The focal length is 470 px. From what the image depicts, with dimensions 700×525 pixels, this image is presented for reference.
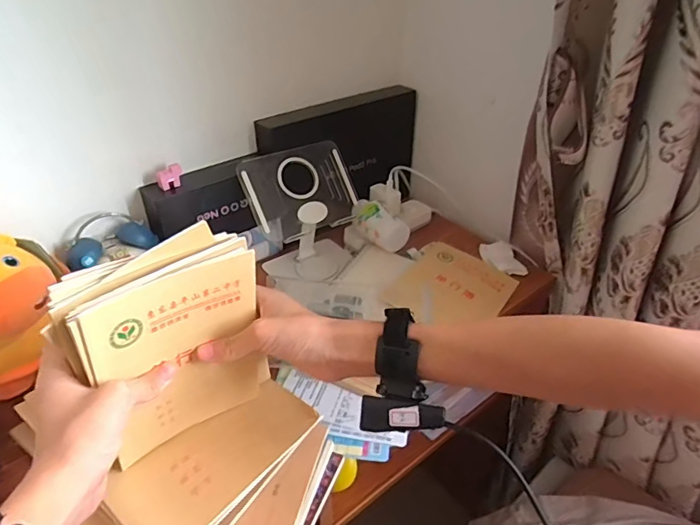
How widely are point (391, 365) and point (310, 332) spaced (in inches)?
2.86

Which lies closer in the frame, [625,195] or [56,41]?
[625,195]

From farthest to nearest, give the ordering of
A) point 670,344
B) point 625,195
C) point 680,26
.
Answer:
point 625,195 → point 680,26 → point 670,344

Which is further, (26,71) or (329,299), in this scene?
(26,71)

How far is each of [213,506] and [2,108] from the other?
0.853 meters

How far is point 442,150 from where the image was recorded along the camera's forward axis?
36.28 inches

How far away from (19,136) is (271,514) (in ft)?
2.841

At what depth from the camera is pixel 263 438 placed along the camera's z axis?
0.466m

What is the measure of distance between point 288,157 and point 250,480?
45.4cm

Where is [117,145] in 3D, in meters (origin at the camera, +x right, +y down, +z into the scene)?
(-0.470, -0.237, 0.958)

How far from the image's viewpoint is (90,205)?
96.1cm

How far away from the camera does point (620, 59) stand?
0.492m

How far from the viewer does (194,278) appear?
1.277ft

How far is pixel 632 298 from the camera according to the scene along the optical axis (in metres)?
0.591

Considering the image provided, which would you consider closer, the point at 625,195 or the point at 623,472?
the point at 625,195

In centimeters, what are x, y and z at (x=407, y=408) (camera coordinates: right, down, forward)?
(4.8, 12.1, 39.2)

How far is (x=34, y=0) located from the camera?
2.807 feet

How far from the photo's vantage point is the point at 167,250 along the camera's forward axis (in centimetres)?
38.2

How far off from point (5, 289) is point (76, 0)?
2.135 ft

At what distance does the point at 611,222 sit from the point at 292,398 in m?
0.446

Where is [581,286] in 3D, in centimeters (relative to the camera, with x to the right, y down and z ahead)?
(32.4, 3.4, 66.2)

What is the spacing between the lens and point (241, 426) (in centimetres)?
47.7

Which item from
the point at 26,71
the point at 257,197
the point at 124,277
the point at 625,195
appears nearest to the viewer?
the point at 124,277
